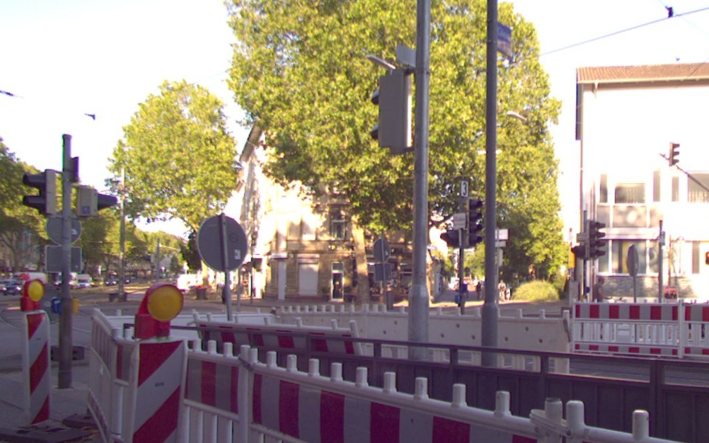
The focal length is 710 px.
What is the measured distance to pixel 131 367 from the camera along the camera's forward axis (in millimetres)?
5149

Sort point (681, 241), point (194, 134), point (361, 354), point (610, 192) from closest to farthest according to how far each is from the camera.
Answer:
point (361, 354) → point (681, 241) → point (610, 192) → point (194, 134)

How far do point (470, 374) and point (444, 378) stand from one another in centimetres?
475

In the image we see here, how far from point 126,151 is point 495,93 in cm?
6607

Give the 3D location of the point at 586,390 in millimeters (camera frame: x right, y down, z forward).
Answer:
(3244, 2300, 9493)

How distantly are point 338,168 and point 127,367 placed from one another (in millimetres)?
31462

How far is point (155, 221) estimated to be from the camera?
64.7 metres

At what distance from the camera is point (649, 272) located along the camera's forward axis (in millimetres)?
36361

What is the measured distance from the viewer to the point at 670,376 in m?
11.2

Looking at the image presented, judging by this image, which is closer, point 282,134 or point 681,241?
point 681,241

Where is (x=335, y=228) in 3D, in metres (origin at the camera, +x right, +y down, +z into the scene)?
(-1.40, 0.52, 55.01)

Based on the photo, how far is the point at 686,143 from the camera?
36223 mm

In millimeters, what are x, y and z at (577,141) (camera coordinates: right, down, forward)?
(16688, -5860, 51717)

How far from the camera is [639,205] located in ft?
120

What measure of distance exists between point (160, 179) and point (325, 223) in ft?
51.3

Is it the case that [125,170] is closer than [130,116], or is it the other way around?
[125,170]

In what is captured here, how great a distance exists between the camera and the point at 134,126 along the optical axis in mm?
64683

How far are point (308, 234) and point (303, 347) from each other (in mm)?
49140

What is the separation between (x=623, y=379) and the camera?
1063cm

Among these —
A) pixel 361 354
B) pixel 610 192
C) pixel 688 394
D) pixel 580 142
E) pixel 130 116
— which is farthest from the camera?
pixel 130 116

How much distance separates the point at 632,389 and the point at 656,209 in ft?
96.8

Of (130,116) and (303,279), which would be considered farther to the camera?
(130,116)

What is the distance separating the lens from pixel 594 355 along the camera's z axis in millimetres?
3968
